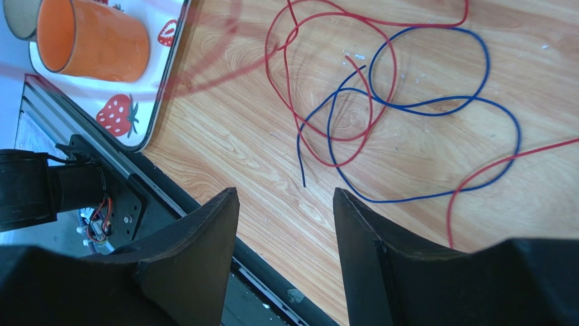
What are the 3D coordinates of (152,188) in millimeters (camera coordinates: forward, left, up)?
(384, 176, -34)

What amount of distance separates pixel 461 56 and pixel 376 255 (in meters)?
0.18

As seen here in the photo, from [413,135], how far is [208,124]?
8.25 inches

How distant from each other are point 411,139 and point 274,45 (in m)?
0.15

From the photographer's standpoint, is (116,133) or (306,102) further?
(116,133)

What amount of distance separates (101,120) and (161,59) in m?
0.14

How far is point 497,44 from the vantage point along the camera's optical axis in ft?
0.62

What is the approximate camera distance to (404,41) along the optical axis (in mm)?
217

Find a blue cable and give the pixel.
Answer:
(421,102)

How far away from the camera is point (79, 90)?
0.45 metres

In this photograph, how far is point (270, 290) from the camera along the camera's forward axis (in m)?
0.31

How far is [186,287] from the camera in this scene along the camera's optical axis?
0.07 meters

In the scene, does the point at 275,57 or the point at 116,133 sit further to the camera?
the point at 116,133

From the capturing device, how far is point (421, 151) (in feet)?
0.71

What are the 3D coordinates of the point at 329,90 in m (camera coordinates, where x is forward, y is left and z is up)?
(0.250, -0.037, 0.061)

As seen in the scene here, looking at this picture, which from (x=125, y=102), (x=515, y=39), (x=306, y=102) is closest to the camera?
(x=515, y=39)

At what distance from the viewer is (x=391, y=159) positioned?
22.8cm

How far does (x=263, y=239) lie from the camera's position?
0.969 feet
